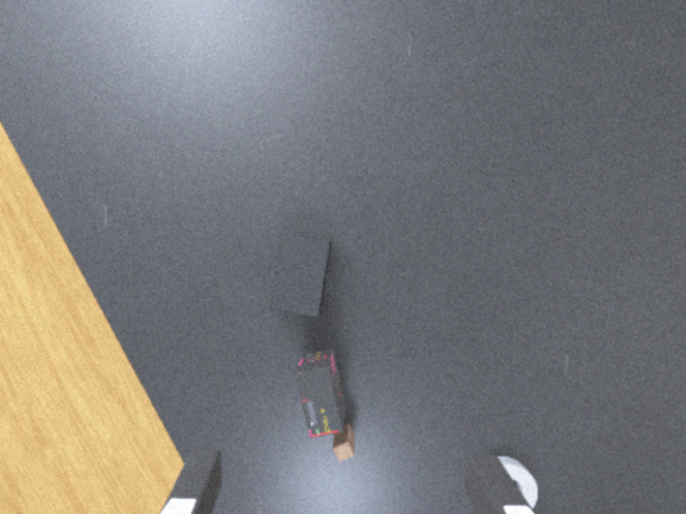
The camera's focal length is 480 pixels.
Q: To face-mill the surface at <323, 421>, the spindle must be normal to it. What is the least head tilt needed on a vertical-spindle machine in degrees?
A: 0
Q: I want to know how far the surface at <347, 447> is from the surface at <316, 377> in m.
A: 0.085
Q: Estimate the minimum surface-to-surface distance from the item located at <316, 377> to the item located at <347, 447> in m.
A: 0.021
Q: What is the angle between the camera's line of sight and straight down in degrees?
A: 1
